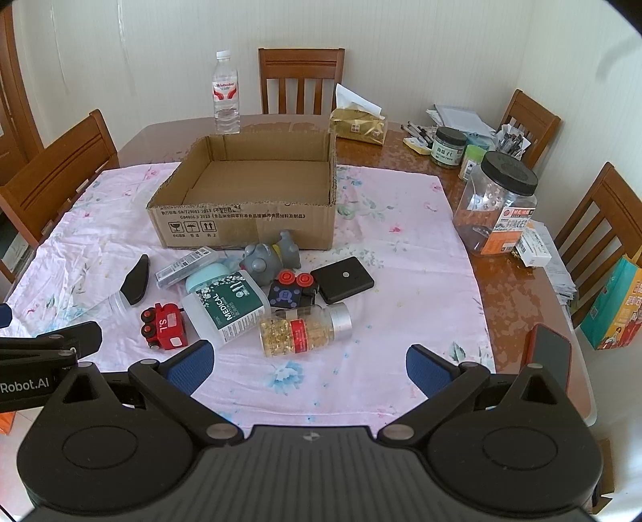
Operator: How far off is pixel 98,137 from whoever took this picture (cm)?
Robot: Pixel 98,137 sits about 60.1 cm away.
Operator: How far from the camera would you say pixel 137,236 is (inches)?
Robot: The camera is 16.6 in from pixel 137,236.
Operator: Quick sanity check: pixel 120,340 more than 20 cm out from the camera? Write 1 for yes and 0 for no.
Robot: 1
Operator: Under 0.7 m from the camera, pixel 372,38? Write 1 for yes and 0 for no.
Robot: 0
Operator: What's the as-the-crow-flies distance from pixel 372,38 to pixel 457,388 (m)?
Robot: I'd say 1.483 m.
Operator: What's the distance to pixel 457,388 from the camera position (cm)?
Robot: It's roughly 7.2 cm from the lens.
